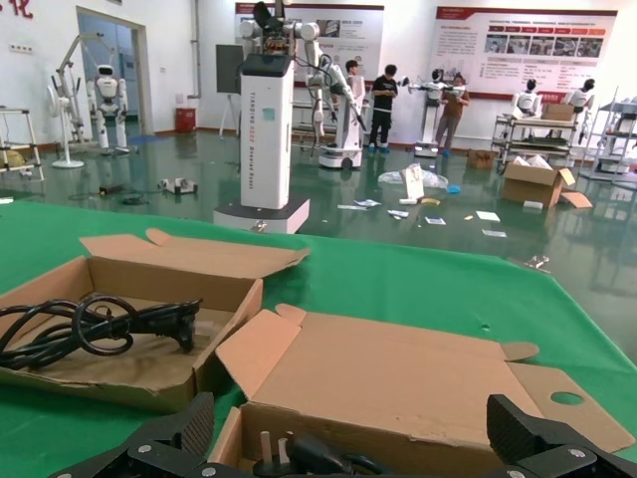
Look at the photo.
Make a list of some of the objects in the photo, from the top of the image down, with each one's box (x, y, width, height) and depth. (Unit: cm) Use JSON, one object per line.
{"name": "white humanoid robot", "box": [214, 0, 148, 233], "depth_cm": 242.8}
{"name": "red and white poster", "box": [235, 3, 149, 78], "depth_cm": 656.9}
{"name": "red and white poster", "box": [429, 7, 188, 96], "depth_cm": 634.5}
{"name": "white humanoid robot", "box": [87, 65, 42, 89], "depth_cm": 571.2}
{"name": "white humanoid robot", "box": [408, 69, 58, 88], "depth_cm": 639.6}
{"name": "white humanoid robot", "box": [319, 76, 47, 93], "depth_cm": 553.7}
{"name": "white humanoid robot", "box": [562, 79, 33, 65], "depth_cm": 614.4}
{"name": "white humanoid robot", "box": [512, 79, 30, 40], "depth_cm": 631.9}
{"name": "red box", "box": [175, 108, 21, 24], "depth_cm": 710.2}
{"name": "metal cart", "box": [492, 115, 85, 50], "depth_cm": 617.0}
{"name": "open cardboard box", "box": [502, 163, 90, 45], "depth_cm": 451.8}
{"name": "clear plastic bag", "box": [378, 170, 71, 19], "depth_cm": 481.7}
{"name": "open cardboard box", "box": [0, 229, 309, 182], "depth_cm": 38.8}
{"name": "black power cable", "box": [0, 294, 201, 75], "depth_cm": 38.0}
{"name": "open cardboard box", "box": [210, 306, 424, 171], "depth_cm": 31.9}

